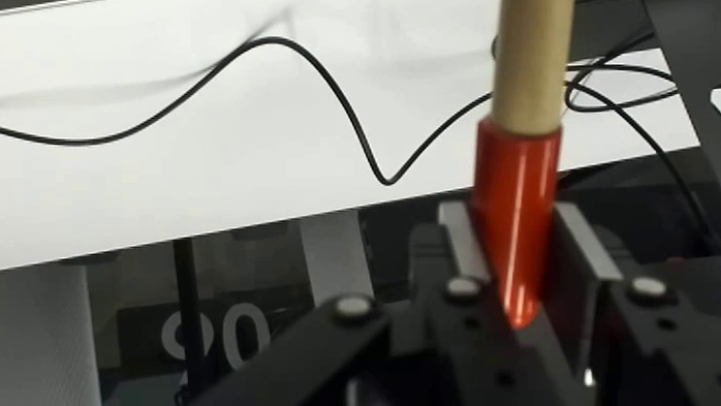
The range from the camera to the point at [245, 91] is 72 centimetres.
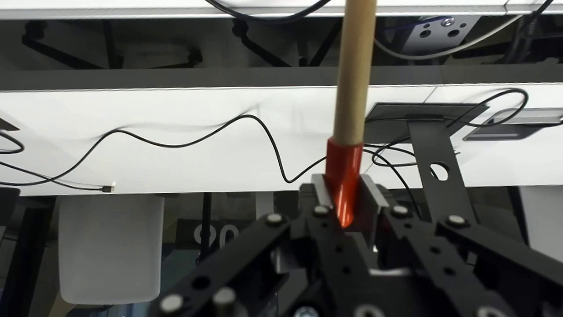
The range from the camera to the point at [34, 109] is 62 centimetres.
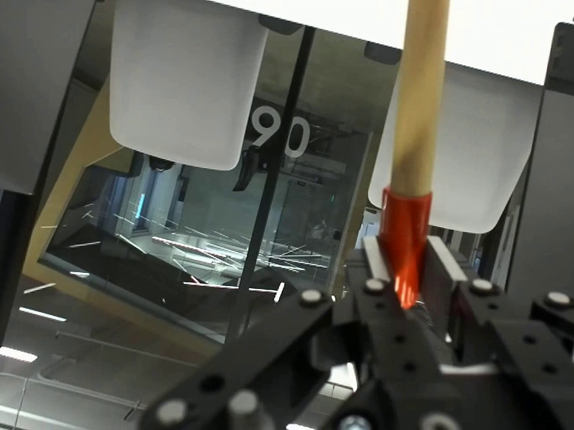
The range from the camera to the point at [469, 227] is 140 centimetres.
